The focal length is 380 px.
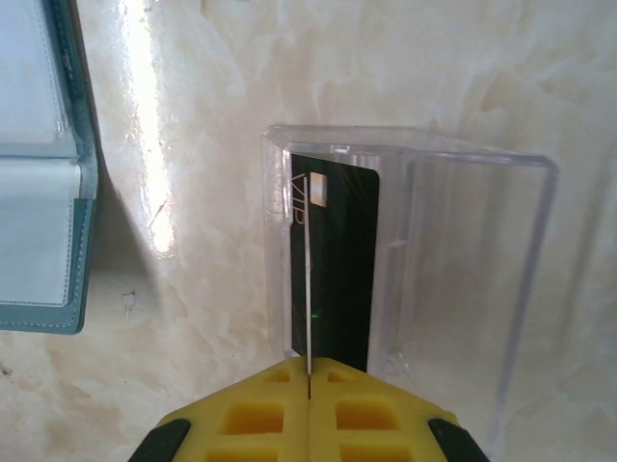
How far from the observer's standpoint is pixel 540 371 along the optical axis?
173mm

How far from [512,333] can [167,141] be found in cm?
17.3

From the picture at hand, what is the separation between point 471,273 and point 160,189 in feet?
0.461

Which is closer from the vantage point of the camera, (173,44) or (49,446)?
(173,44)

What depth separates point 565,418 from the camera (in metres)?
0.179

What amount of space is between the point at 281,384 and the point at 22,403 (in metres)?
0.235

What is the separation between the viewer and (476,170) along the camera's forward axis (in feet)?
0.483

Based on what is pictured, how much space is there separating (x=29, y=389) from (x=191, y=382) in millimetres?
104

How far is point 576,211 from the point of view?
0.483ft

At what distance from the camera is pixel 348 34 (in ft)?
0.450

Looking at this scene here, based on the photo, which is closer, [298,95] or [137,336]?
[298,95]

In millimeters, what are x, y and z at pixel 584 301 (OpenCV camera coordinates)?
(117, 28, 159)

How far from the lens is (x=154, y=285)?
18.5 centimetres

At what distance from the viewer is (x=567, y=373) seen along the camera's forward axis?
171 mm

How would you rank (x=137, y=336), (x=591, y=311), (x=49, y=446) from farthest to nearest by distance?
(x=49, y=446) > (x=137, y=336) > (x=591, y=311)

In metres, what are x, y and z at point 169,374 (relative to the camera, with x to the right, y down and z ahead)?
(-0.075, 0.075, 0.203)

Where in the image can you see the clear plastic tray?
[463, 269]

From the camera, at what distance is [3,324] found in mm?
160
